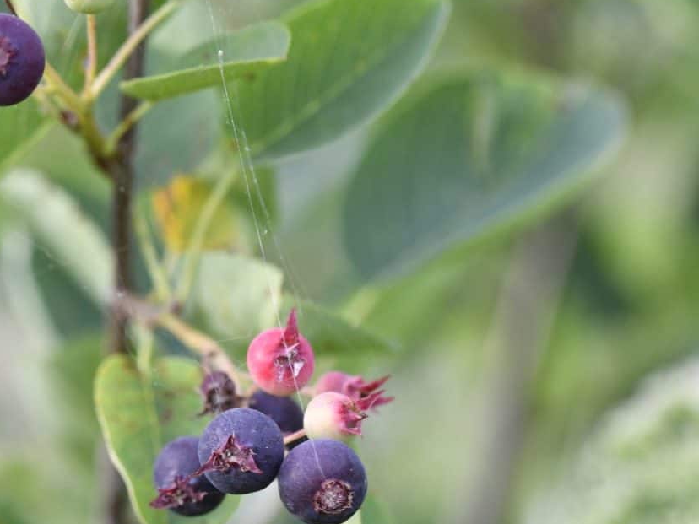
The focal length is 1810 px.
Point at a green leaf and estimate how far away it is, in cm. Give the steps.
Location: (473, 164)
Edge pixels: (345, 229), (613, 95)
Span in pixels = √((613 − 345)² + (229 − 95)²) = 300 px
Physical span ≈ 4.6 cm
Depth = focal length × physical span ÷ span in pixels = 1810 × 4.6 ÷ 300 = 27.8 cm
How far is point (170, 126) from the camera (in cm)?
24.3
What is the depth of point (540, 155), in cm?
28.0
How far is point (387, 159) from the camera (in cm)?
27.7
